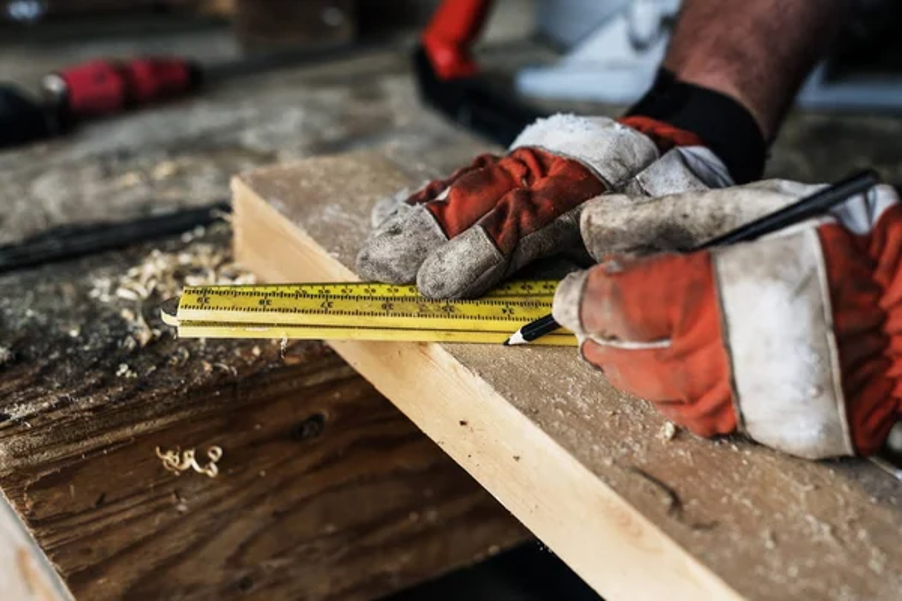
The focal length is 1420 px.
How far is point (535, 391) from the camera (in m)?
0.57
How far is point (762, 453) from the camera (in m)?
0.55
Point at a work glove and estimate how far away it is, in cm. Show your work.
Location: (556, 187)
Edge pixels: (358, 268), (746, 111)
Size in the image = sqrt((746 - 358)^2 + (268 - 111)^2) = 419 px
Real size ≈ 18.5 cm
Depth = focal length * real size / size in the image = 1420 * 18.5 / 419 = 62.7 cm
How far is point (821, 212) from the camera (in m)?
0.52
